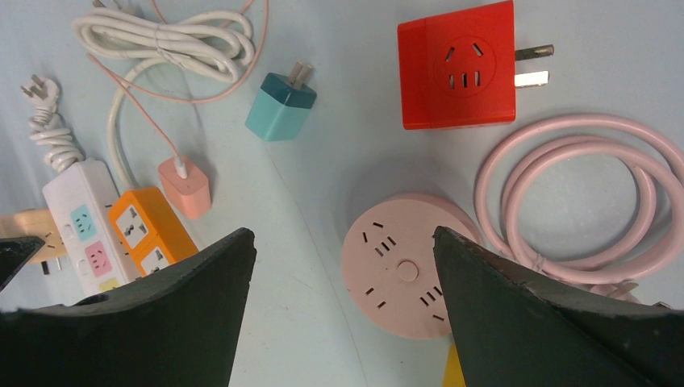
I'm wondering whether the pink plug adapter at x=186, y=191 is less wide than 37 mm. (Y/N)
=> N
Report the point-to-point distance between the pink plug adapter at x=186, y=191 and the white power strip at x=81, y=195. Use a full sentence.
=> The pink plug adapter at x=186, y=191 and the white power strip at x=81, y=195 are 160 mm apart.
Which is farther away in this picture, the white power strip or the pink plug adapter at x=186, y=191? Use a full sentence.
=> For the white power strip versus the pink plug adapter at x=186, y=191, the deeper object is the white power strip.
